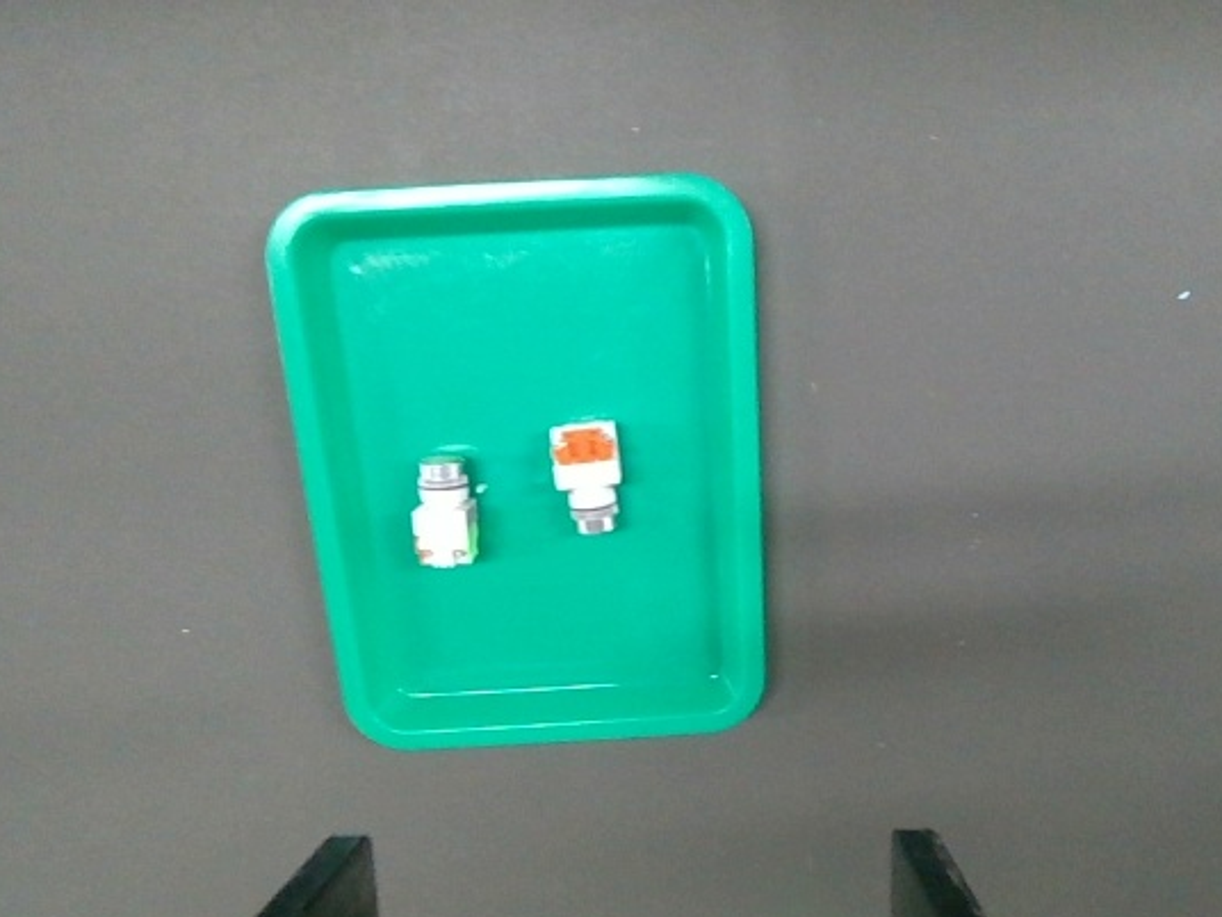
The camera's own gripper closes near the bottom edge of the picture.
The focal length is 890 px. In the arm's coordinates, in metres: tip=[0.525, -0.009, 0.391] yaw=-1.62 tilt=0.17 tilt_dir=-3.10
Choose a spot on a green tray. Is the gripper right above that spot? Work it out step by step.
Green tray: pixel (461, 320)
Going straight down, the gripper lands at: (665, 495)
Error right in the image ≈ -0.115 m
Error up in the image ≈ 0.107 m
Image right, in the arm's axes = (cos(yaw), sin(yaw)) = (cos(-1.62), sin(-1.62)) = (-0.049, -0.999)
Image up, in the arm's axes = (-sin(yaw), cos(yaw)) = (0.999, -0.049)
Move = error right × image right + error up × image up = -0.115 × (-0.049, -0.999) + 0.107 × (0.999, -0.049) = (0.113, 0.110) m
New position = tip + move = (0.525, -0.009) + (0.113, 0.110) = (0.638, 0.101) m
Distance to move = √(0.113² + 0.110²) = 0.158 m
Lined up (within 0.02 m)? 0.158 ≥ 0.02, so no
